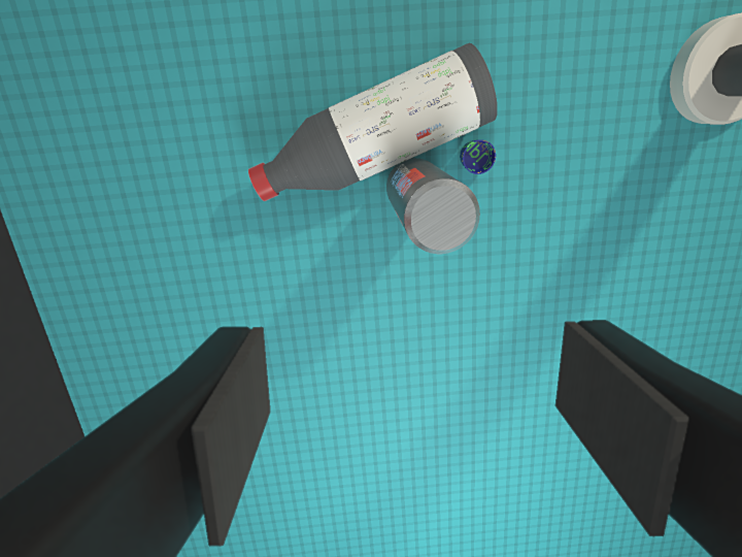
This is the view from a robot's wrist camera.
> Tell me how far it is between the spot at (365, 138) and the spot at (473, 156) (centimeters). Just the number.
12.2
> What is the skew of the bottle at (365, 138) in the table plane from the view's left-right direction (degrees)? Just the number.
23
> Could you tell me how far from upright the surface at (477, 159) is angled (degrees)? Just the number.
90
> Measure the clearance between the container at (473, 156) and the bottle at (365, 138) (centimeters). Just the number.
1.4
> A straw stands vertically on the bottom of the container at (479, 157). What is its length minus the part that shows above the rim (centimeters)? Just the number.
1.3
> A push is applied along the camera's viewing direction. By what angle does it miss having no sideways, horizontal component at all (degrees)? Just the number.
21
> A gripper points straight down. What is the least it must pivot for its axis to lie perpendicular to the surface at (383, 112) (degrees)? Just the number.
22
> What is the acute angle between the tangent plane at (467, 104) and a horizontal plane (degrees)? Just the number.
15
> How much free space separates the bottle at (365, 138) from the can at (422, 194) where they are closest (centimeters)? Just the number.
0.4
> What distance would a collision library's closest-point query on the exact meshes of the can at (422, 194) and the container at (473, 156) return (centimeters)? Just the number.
2.1
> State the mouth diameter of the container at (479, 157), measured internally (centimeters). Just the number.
2.8
